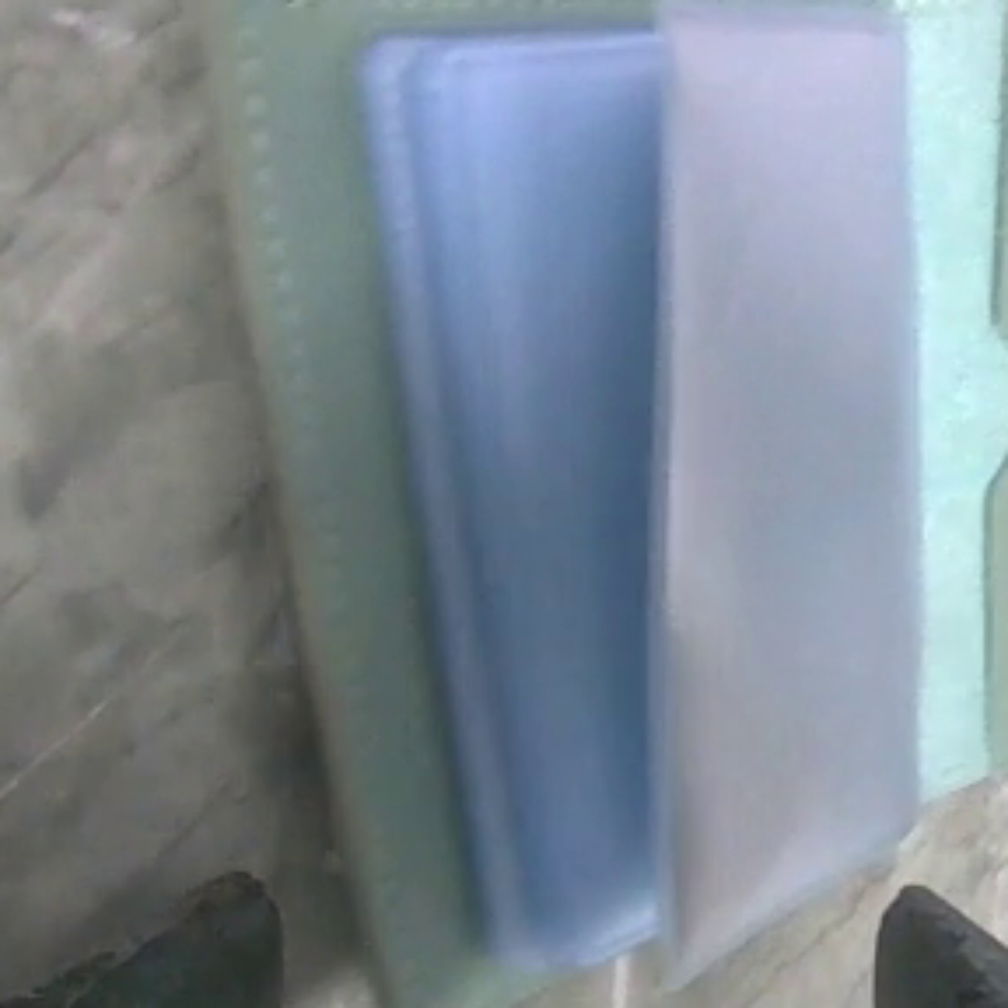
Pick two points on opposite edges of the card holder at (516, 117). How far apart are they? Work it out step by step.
True span ≈ 9.7 cm
Edge pixels: (512, 36), (512, 960)
Apparent span = 960 − 36 = 924 px
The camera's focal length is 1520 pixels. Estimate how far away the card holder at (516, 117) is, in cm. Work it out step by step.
Distance from the camera = focal length × true span ÷ apparent span = 1520 × 9.7 ÷ 924 = 16.0 cm
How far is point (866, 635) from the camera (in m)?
0.19
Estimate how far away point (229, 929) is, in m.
0.13
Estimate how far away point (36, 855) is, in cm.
13.9
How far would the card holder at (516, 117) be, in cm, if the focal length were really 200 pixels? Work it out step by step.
Distance from the camera = focal length × true span ÷ apparent span = 200 × 9.7 ÷ 924 = 2.1 cm
